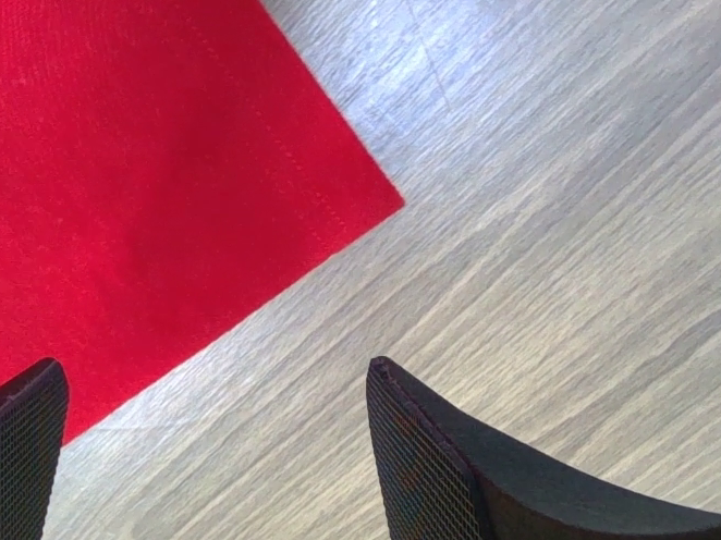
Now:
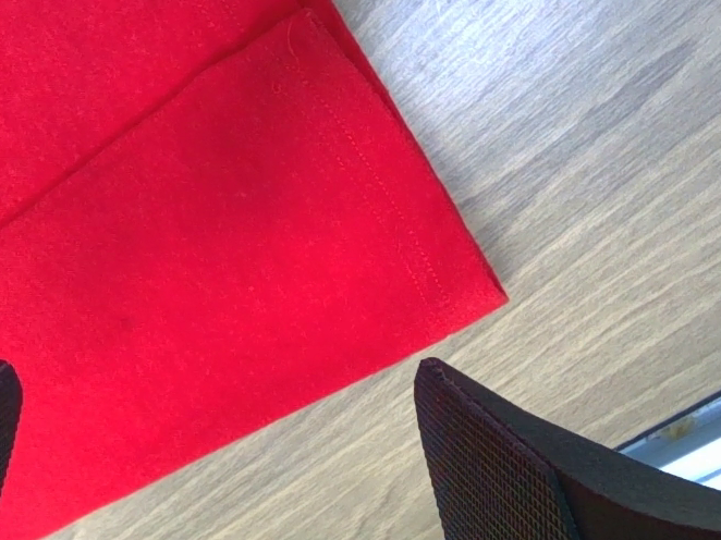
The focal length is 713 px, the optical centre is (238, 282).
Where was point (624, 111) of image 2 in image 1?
[674, 361]
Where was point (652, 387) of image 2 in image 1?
out of view
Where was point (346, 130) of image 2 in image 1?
hidden
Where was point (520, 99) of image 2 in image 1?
[578, 359]
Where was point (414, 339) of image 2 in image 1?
out of view
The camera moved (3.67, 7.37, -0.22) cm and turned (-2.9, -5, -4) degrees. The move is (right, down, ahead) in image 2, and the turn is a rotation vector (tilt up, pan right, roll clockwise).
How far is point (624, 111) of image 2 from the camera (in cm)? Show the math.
Same point in image 1: (674, 361)
Lens distortion: small
Corrected for the turn = (674, 361) rotated by (2.9, 5, 4) degrees = (756, 362)
Parallax in y = 362 - 111 = 251 px
Pixels from centre = 362 - 282 = 80 px
Depth = (focal length * move down - pixels from centre * move ahead) / parallax = (713 * 7.37 - 80 * (-0.22)) / 251 = (5254.81 - (-17.6)) / 251 = 5272.41 / 251 = 21.0 cm
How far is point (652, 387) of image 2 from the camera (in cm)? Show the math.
Same point in image 1: out of view, so can't triangulate
Estimated depth ~ 25.8 cm
